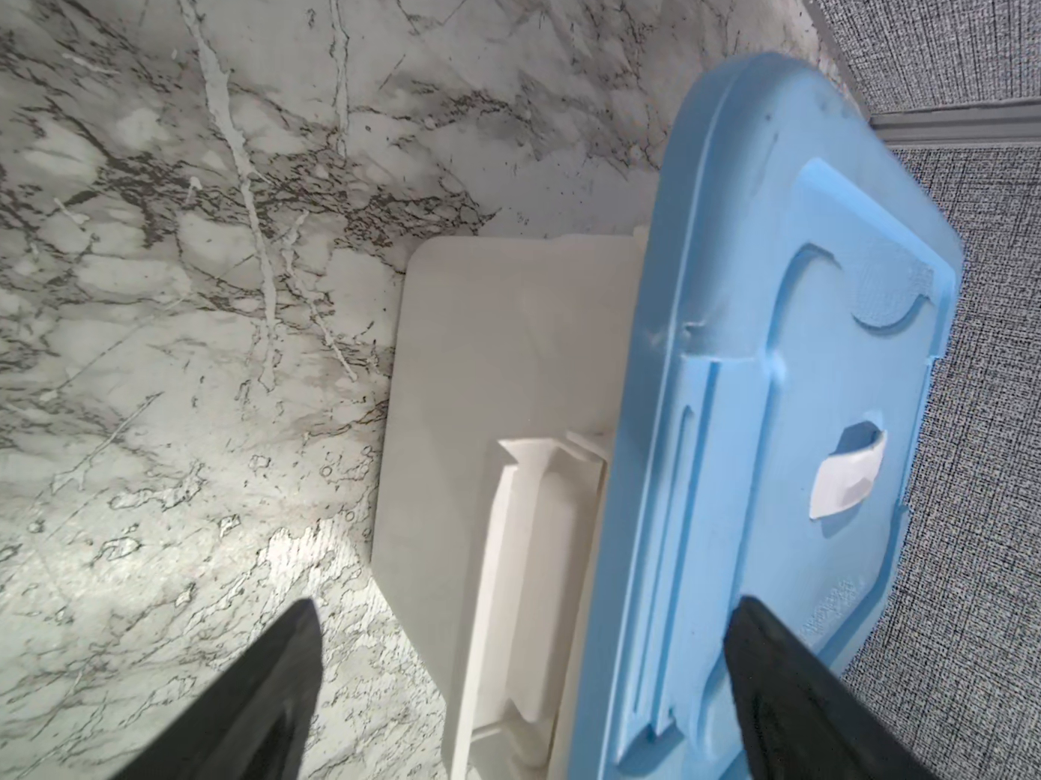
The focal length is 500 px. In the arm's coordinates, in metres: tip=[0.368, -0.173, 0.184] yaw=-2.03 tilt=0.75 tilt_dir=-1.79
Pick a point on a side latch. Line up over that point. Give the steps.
Side latch: at (528, 542)
Where the gripper would land: (240, 374)
Error right in the picture ≈ 0.041 m
Error up in the picture ≈ -0.023 m
Picture right, in the arm's axes = (cos(yaw), sin(yaw)) = (cos(-2.03), sin(-2.03)) = (-0.443, -0.896)
Picture up, in the arm's axes = (-sin(yaw), cos(yaw)) = (0.896, -0.443)
Move = error right × picture right + error up × picture up = 0.041 × (-0.443, -0.896) + (-0.023) × (0.896, -0.443) = (-0.039, -0.027) m
Goal = tip + move = (0.368, -0.173) + (-0.039, -0.027) = (0.329, -0.200) m
Length of the move = √((-0.039)² + (-0.027)²) = 0.047 m
Lined up already (within 0.02 m)? 0.047 ≥ 0.02, so no
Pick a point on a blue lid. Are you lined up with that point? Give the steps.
Blue lid: at (793, 348)
Where the gripper would land: (240, 374)
Error right in the picture ≈ 0.102 m
Error up in the picture ≈ 0.033 m
Picture right, in the arm's axes = (cos(yaw), sin(yaw)) = (cos(-2.03), sin(-2.03)) = (-0.443, -0.896)
Picture up, in the arm's axes = (-sin(yaw), cos(yaw)) = (0.896, -0.443)
Move = error right × picture right + error up × picture up = 0.102 × (-0.443, -0.896) + 0.033 × (0.896, -0.443) = (-0.016, -0.106) m
Goal = tip + move = (0.368, -0.173) + (-0.016, -0.106) = (0.352, -0.279) m
Length of the move = √((-0.016)² + (-0.106)²) = 0.107 m
Lined up (within 0.02 m)? 0.107 ≥ 0.02, so no
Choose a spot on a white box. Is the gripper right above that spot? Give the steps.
White box: at (482, 348)
Where the gripper would land: (240, 374)
Error right in the picture ≈ 0.068 m
Error up in the picture ≈ 0.016 m
Picture right, in the arm's axes = (cos(yaw), sin(yaw)) = (cos(-2.03), sin(-2.03)) = (-0.443, -0.896)
Picture up, in the arm's axes = (-sin(yaw), cos(yaw)) = (0.896, -0.443)
Move = error right × picture right + error up × picture up = 0.068 × (-0.443, -0.896) + 0.016 × (0.896, -0.443) = (-0.016, -0.068) m
Goal = tip + move = (0.368, -0.173) + (-0.016, -0.068) = (0.352, -0.241) m
Length of the move = √((-0.016)² + (-0.068)²) = 0.070 m
Lined up (within 0.02 m)? 0.070 ≥ 0.02, so no
